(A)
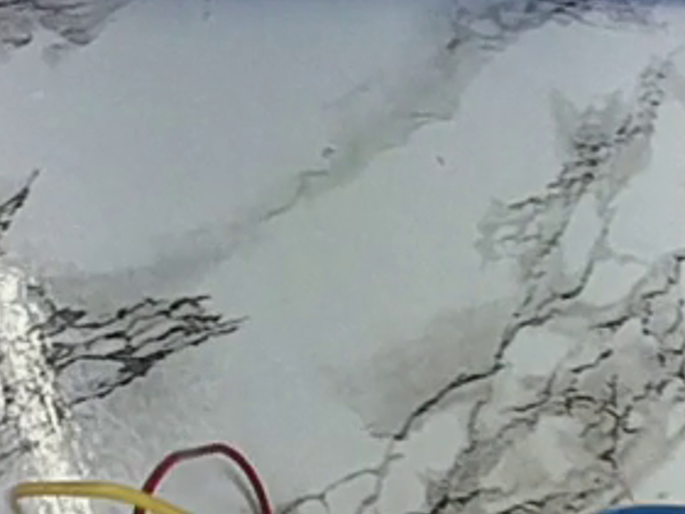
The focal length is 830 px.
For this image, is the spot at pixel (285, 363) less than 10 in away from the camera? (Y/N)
Y.
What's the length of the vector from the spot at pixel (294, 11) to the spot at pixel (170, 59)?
1.7 in.
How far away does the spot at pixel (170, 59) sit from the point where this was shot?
8.2 in.
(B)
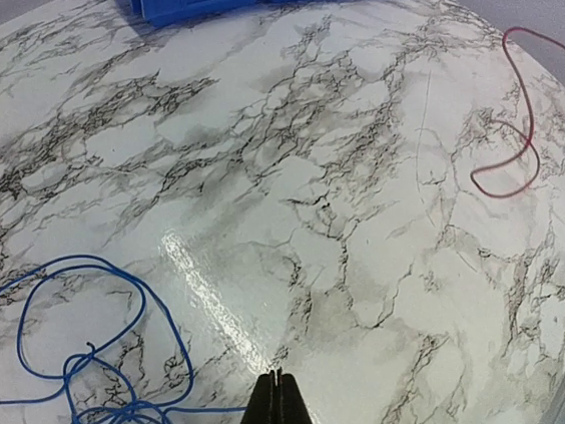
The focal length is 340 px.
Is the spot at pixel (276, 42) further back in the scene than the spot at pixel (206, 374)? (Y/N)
Y.
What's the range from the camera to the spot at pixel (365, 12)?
15.4 in.
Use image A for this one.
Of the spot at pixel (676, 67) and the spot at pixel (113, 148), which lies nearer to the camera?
The spot at pixel (113, 148).
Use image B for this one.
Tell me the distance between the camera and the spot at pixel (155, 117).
9.7 in.
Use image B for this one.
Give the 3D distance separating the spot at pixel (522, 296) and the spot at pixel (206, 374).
9.3 in.
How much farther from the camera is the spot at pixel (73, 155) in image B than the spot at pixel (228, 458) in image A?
1.6 in.
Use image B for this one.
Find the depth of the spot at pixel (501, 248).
9.2 in.
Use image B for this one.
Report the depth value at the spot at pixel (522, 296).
8.5 in.
